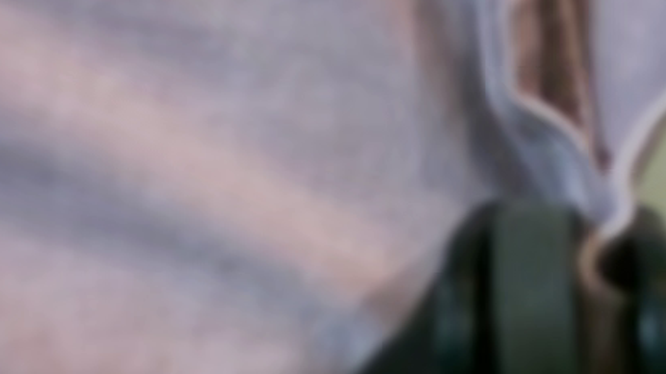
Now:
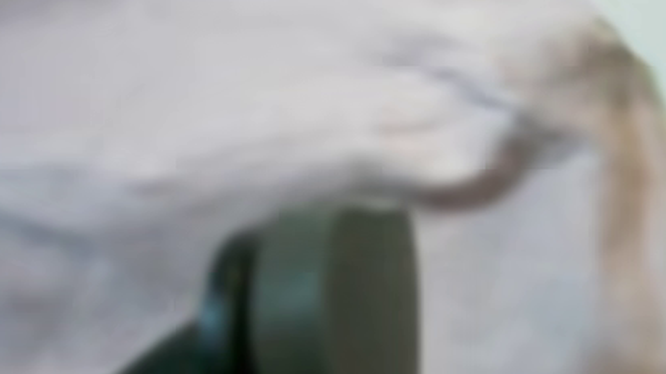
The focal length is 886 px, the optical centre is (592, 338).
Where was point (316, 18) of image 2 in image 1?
out of view
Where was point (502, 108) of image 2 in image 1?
out of view
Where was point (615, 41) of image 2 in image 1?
out of view
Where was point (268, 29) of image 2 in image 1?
out of view
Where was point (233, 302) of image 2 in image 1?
on the gripper
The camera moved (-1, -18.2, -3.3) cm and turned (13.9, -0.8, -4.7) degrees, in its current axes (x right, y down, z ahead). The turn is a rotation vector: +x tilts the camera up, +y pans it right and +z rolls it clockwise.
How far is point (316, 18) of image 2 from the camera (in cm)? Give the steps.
In image 1: out of view, so can't triangulate
Depth by eye ≈ 17.0 cm
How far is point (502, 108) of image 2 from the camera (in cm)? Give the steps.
In image 1: out of view, so can't triangulate
Depth by eye ≈ 17.0 cm
